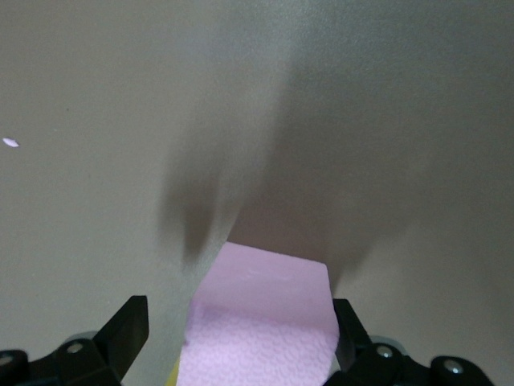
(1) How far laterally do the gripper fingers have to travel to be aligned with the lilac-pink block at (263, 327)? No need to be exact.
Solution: 0.01m to the right.
